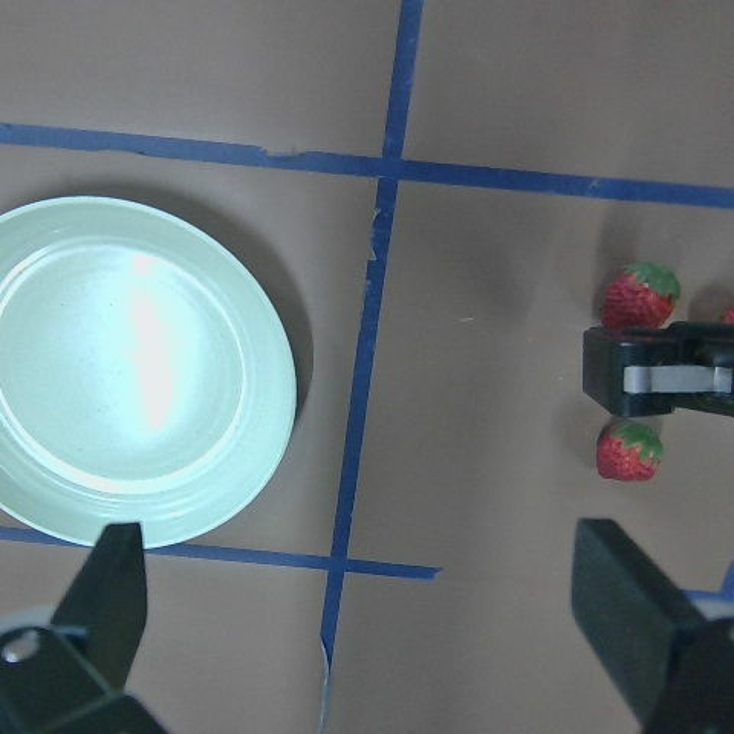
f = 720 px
Q1. In this picture, the plate at 104,363 is left of the gripper or right?
A1. left

Q2. How far does the hand have to reach forward to get level with the plate at 104,363? Measure in centimeters. Leave out the unit.
A2. 22.6

